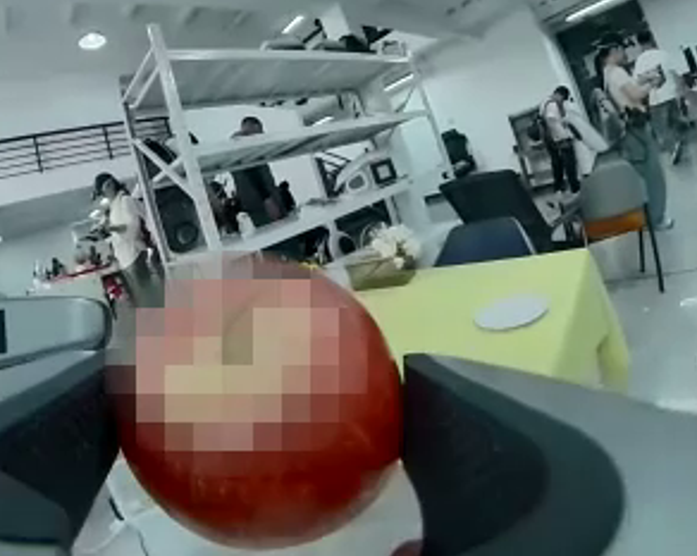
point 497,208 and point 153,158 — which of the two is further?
point 497,208

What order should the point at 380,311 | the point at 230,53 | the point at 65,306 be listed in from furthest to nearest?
the point at 230,53, the point at 380,311, the point at 65,306

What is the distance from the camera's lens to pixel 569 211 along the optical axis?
71.59 inches

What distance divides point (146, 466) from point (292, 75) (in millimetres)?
2267

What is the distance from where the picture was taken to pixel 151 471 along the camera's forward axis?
71 mm

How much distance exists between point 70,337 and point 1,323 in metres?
0.031

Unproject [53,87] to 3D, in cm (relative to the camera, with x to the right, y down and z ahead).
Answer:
(-584.2, -362.3, 494.5)

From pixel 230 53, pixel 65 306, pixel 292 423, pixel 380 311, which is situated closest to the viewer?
pixel 292 423

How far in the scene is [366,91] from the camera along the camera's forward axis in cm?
282.6

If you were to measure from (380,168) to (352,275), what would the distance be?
1.234m

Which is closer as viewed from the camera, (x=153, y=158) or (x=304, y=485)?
(x=304, y=485)

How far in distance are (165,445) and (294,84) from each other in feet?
8.116

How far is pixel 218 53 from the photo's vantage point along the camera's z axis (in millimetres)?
1312

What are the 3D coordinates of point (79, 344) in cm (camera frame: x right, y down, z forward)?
(-11.2, 3.5, 13.1)

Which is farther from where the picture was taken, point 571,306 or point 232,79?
point 232,79

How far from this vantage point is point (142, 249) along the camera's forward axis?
8.621 feet

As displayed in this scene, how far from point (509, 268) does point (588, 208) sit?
1.173m

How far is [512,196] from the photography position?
167.6 cm

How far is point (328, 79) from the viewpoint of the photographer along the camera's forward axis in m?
2.280

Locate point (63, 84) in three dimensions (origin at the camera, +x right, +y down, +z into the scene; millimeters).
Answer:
(-5703, -3723, 5069)

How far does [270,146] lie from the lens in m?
1.701

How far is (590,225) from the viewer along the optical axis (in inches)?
75.33

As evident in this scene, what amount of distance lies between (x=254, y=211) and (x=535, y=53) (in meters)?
5.075
